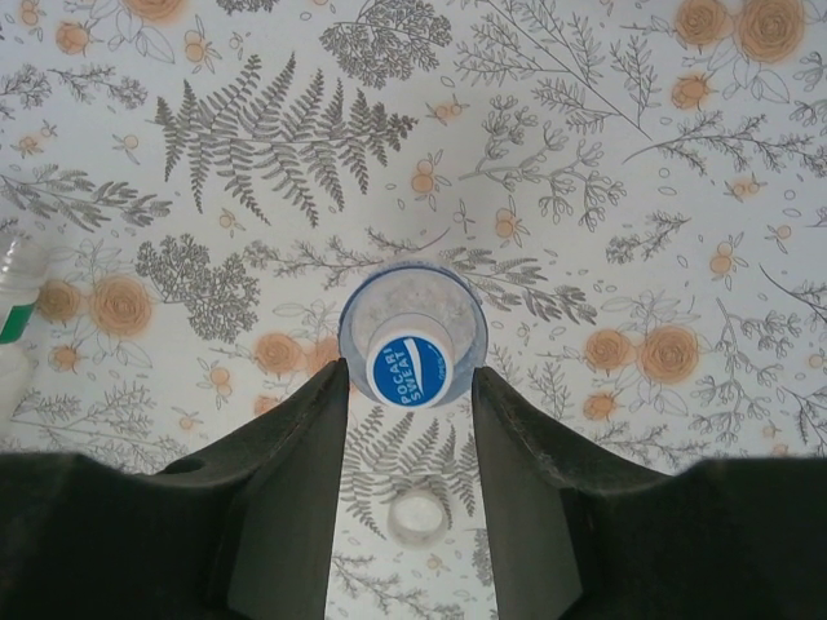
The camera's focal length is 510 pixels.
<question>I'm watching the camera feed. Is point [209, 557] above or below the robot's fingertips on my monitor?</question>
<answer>In the camera image, point [209, 557] is below the robot's fingertips.</answer>
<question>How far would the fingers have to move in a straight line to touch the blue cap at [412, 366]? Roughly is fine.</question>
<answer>Close to 2 cm.</answer>
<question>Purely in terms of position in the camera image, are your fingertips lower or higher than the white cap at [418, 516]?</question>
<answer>The fingertips are higher in the camera image.</answer>
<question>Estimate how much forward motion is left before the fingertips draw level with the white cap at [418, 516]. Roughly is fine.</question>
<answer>4 cm forward.</answer>
